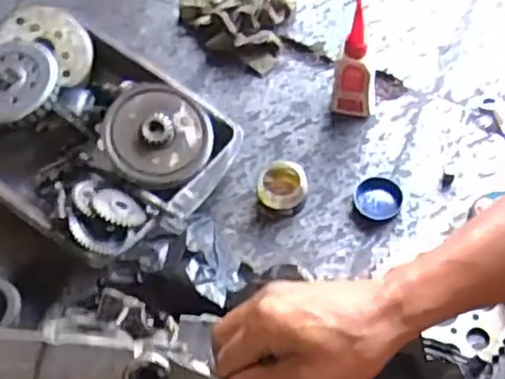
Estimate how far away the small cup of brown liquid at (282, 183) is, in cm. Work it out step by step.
Edge pixels: (256, 186), (308, 186)
True size ≈ 6.5 cm
Apparent size = 308 - 256 = 52 px
Focal length ≈ 640 px
Distance = focal length × true size / apparent size = 640 × 6.5 / 52 = 80.0 cm
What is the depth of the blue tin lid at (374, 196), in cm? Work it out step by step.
Edge pixels: (352, 199), (403, 199)
True size ≈ 6.3 cm
Apparent size = 403 - 352 = 51 px
Distance = focal length × true size / apparent size = 640 × 6.3 / 51 = 79.1 cm
